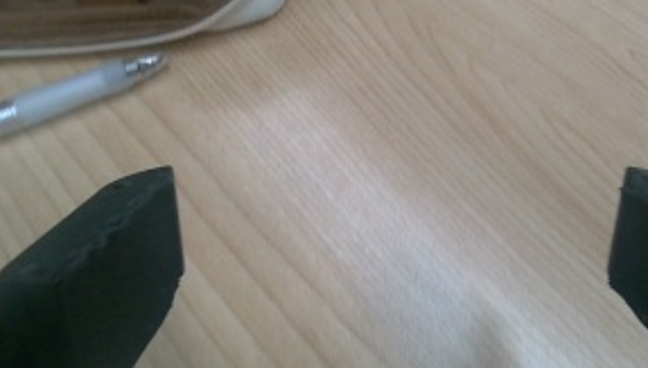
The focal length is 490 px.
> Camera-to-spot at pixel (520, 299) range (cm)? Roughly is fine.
14
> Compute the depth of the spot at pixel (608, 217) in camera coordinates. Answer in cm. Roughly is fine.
15
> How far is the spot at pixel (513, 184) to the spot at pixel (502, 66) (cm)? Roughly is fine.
5
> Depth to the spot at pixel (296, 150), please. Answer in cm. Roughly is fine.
17
